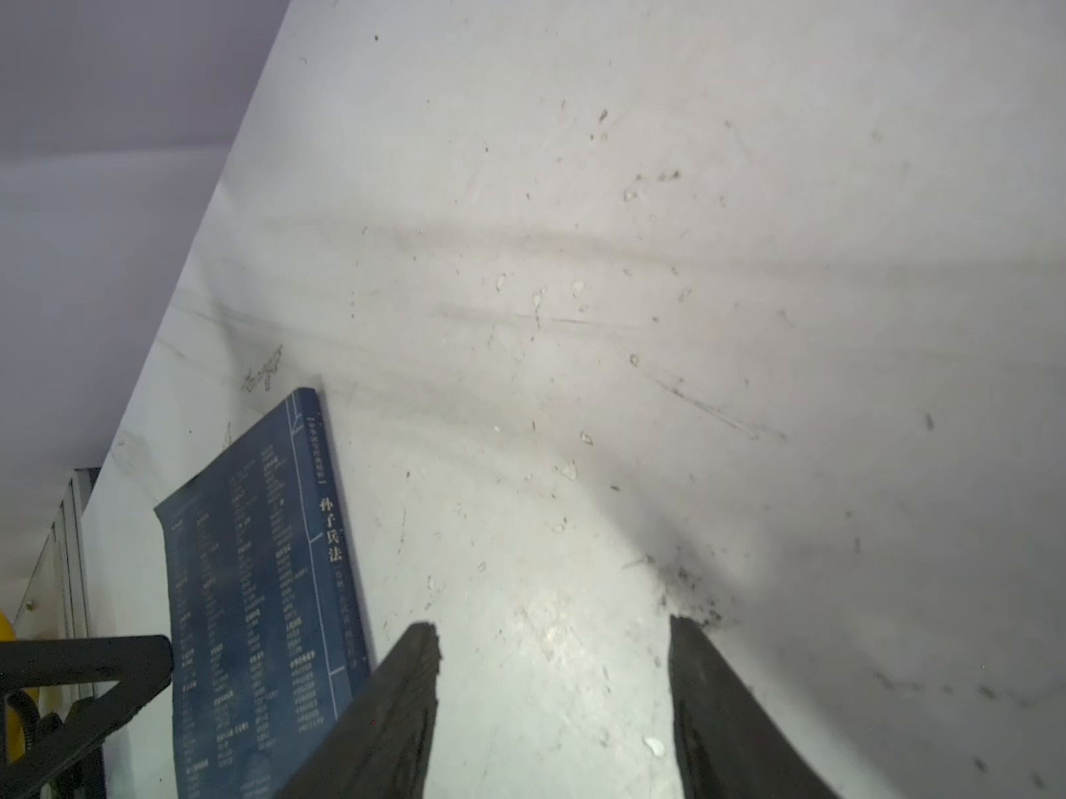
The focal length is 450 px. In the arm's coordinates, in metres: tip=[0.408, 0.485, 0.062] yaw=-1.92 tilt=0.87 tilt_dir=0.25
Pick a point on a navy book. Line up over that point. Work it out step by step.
Navy book: pixel (266, 617)
Where the gripper would land: (616, 606)
Error right in the image ≈ -0.162 m
Error up in the image ≈ -0.021 m
Image right, in the arm's axes = (cos(yaw), sin(yaw)) = (cos(-1.92), sin(-1.92)) = (-0.342, -0.940)
Image up, in the arm's axes = (-sin(yaw), cos(yaw)) = (0.940, -0.342)
Move = error right * image right + error up * image up = -0.162 * (-0.342, -0.940) + (-0.021) * (0.940, -0.342) = (0.036, 0.159) m
New position = tip + move = (0.408, 0.485) + (0.036, 0.159) = (0.444, 0.644) m
Length of the move = sqrt(0.036^2 + 0.159^2) = 0.163 m
Already lined up (within 0.02 m)? 0.163 >= 0.02, so no
